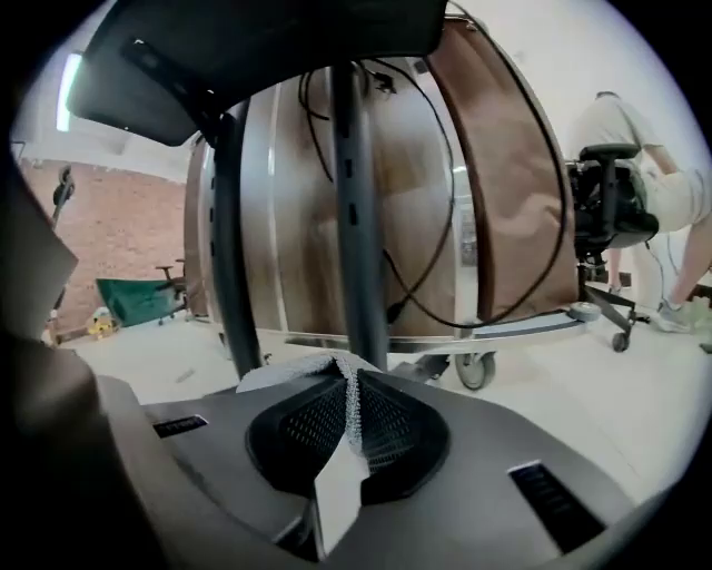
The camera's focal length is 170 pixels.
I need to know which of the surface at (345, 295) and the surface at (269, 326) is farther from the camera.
the surface at (269, 326)

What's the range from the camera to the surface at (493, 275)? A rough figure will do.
246 mm

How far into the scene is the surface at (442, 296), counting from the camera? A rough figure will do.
252 mm

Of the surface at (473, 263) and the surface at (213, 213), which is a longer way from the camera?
the surface at (473, 263)

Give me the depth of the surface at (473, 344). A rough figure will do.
247 mm

